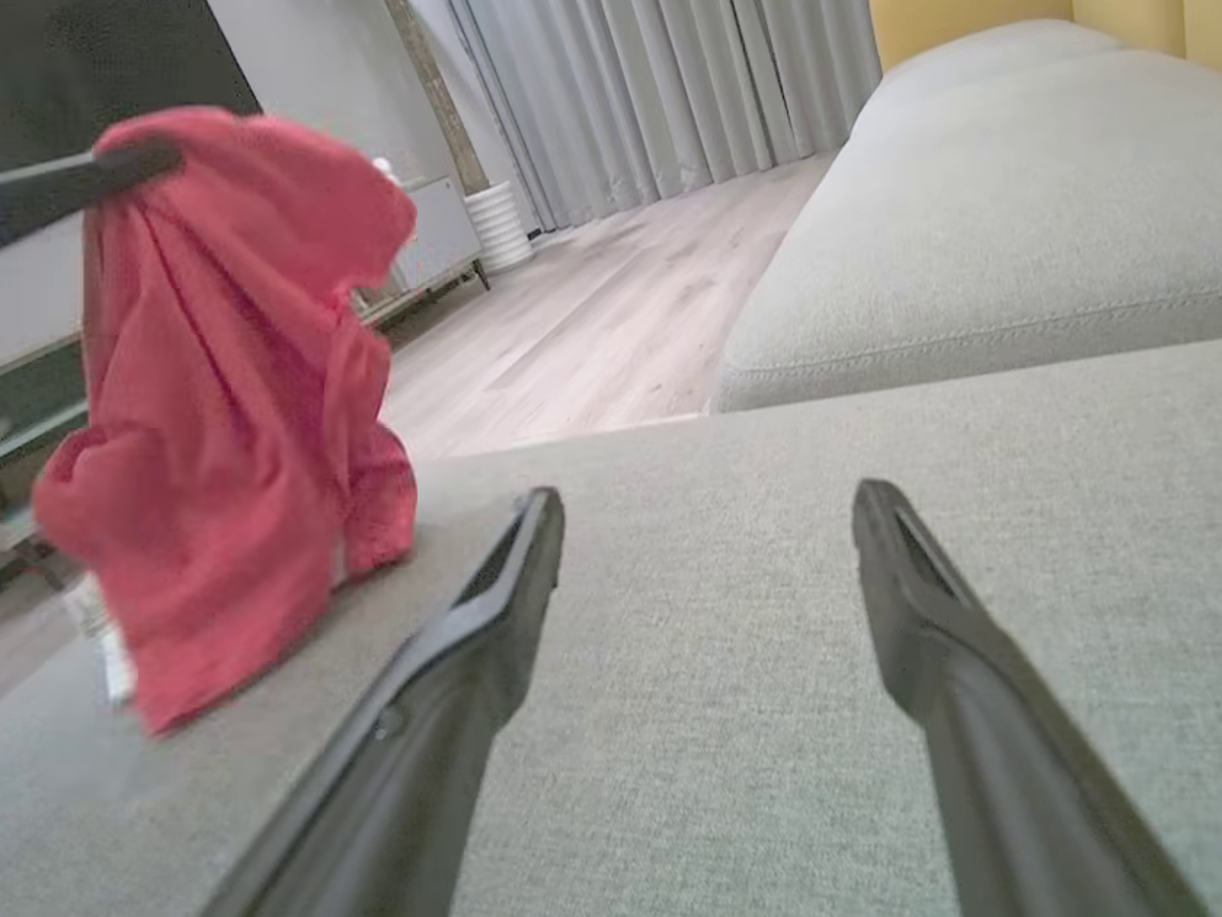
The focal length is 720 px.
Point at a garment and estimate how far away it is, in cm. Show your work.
Position in the image: (216, 408)
Endpoints: (225, 111), (225, 697)
Apparent size = 697 − 111 = 586 px
Actual size ≈ 25.4 cm
Depth = focal length × actual size / apparent size = 720 × 25.4 / 586 = 31.2 cm
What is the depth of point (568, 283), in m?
2.684
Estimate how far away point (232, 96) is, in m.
2.367
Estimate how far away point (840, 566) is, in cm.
24.0
